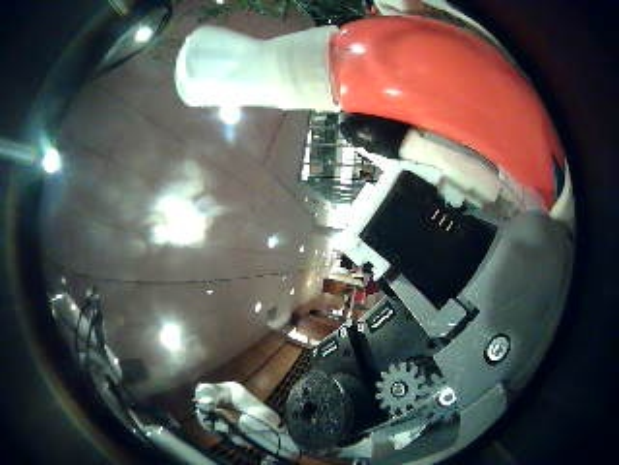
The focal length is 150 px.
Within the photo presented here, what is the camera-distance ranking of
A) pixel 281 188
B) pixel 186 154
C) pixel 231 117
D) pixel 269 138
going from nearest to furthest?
1. pixel 186 154
2. pixel 231 117
3. pixel 269 138
4. pixel 281 188

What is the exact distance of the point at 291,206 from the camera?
4107 millimetres

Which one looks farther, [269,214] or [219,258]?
[269,214]

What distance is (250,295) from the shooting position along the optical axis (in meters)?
3.135

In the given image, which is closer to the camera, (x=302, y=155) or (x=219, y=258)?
(x=219, y=258)

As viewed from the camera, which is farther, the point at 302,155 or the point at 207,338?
the point at 302,155

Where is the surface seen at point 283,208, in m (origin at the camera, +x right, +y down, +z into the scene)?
(-0.650, -0.531, 3.822)

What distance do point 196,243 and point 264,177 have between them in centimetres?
187.2

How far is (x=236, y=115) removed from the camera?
6.700 feet

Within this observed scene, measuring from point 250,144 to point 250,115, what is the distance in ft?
1.962

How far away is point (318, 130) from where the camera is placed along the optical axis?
491.7 cm

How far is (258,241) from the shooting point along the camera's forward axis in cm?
319.1

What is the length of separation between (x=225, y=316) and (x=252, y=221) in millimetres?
2058

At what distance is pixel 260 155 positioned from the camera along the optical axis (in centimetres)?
278.3

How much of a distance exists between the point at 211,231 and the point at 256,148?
71.05 inches

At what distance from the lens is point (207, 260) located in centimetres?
213.0

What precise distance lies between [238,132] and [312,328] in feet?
18.587

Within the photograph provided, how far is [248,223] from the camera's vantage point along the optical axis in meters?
2.868

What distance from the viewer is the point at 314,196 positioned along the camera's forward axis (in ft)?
17.239

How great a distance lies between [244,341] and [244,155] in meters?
4.264

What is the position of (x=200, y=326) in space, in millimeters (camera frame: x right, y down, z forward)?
(-1927, 1746, 1935)

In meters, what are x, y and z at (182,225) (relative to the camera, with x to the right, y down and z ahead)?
(-1.769, -0.040, 1.690)

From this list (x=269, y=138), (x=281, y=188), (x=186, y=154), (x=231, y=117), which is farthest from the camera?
(x=281, y=188)
